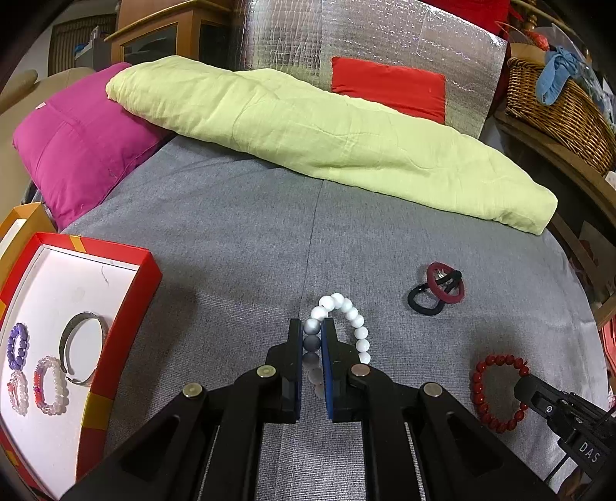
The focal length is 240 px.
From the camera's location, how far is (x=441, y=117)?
0.60 m

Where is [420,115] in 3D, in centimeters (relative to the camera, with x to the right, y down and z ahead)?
(36.7, -48.5, 59.4)

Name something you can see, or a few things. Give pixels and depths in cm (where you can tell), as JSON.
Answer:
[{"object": "silver cuff bangle", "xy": [83, 353]}, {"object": "pale green folded quilt", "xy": [327, 135], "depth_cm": 27.4}, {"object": "red cushion", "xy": [389, 87], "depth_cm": 58.3}, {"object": "red-rimmed box", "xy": [127, 305], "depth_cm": 12.5}, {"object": "magenta pillow", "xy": [77, 150]}, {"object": "grey bedspread", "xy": [239, 239], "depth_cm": 22.0}]

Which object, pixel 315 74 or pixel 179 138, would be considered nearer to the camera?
pixel 179 138

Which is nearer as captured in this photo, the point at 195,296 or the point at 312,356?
the point at 312,356

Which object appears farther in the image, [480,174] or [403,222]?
[480,174]

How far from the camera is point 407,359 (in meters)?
0.15

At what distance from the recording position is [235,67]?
63.9 cm

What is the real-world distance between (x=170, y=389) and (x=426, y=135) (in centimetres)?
44.9

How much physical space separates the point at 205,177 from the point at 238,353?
9.69 inches

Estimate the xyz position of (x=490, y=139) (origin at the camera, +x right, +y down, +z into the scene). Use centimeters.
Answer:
(78.5, -53.5, 67.9)

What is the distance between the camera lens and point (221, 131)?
0.27 meters

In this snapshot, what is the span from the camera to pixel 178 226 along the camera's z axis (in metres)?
0.22

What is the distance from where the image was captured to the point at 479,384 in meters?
0.13

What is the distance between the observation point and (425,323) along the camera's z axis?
0.17m

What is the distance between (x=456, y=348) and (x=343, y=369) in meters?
0.14

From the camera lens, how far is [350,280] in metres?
0.20

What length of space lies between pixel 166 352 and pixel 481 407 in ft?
0.78
